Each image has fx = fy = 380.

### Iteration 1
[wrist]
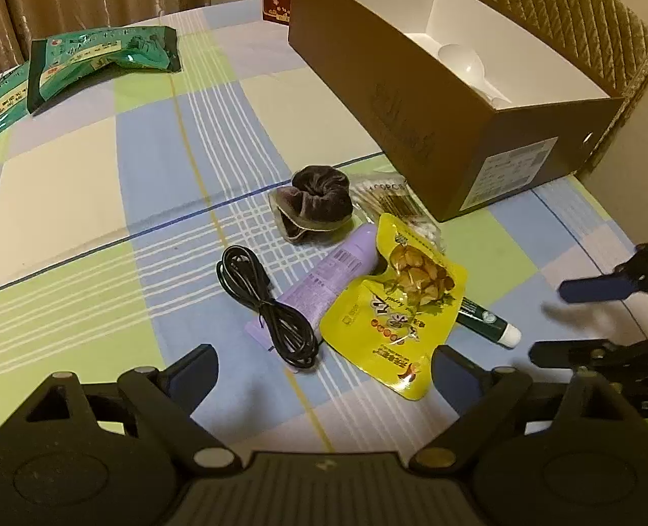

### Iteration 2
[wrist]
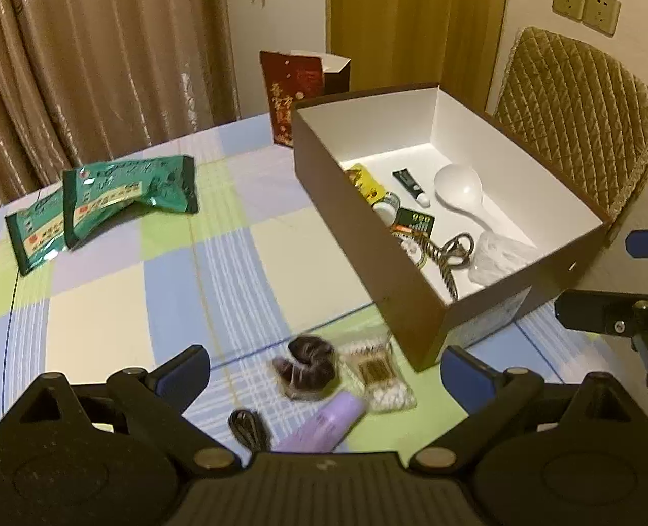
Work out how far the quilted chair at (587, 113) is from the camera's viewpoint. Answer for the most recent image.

From the lens, the quilted chair at (587, 113) is about 0.607 m away.

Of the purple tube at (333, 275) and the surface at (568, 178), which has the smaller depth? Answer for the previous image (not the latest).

Of the two, the purple tube at (333, 275) and the surface at (568, 178), the one nearest the camera is the purple tube at (333, 275).

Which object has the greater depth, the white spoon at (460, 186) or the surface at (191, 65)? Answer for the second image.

Of the white spoon at (460, 186) and the surface at (191, 65), the more distant from the viewpoint is the surface at (191, 65).

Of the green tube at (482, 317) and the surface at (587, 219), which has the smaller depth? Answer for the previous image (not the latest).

Of the green tube at (482, 317) and the surface at (587, 219), nearest the camera position is the green tube at (482, 317).

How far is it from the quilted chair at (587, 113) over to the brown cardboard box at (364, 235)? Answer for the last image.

The 3D distance between the quilted chair at (587, 113) and the brown cardboard box at (364, 235) comes to 0.638 m.

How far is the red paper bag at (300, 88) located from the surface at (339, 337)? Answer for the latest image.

In the real scene, the red paper bag at (300, 88) and the surface at (339, 337) are separated by 0.344 m, point to point.

